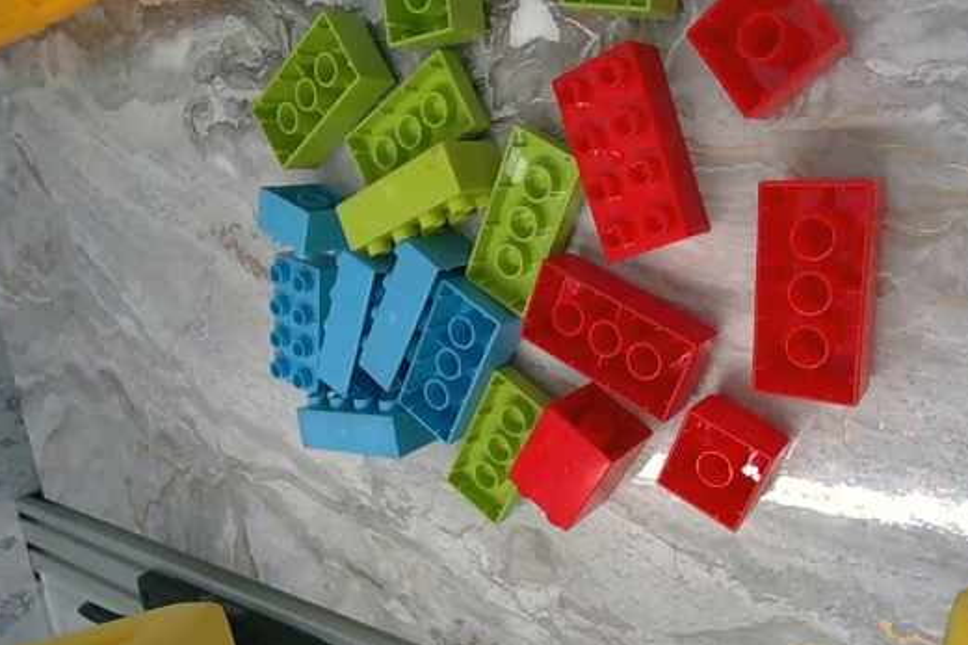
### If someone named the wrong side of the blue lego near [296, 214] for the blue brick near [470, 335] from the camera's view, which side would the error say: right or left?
left

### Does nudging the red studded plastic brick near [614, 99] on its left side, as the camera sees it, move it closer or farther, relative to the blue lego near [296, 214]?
farther

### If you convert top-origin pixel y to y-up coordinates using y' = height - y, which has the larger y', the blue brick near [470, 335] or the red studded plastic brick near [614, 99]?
the red studded plastic brick

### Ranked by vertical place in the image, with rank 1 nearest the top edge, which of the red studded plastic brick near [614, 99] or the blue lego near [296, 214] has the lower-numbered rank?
the red studded plastic brick

